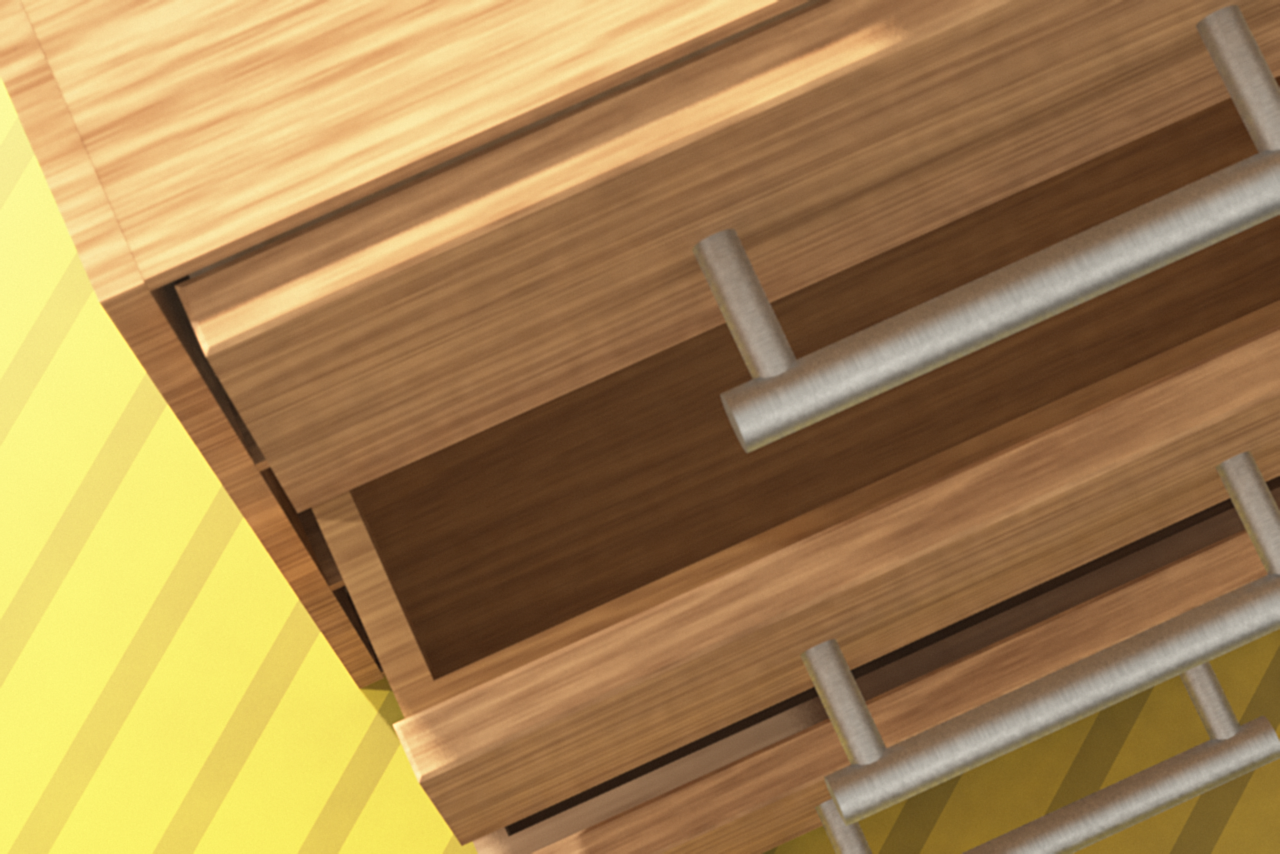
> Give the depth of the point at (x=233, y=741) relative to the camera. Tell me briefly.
Maybe 1028 millimetres.
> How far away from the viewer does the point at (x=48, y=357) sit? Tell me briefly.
Somewhere near 1048 millimetres.
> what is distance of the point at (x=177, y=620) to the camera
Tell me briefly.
Somewhere near 1034 millimetres.
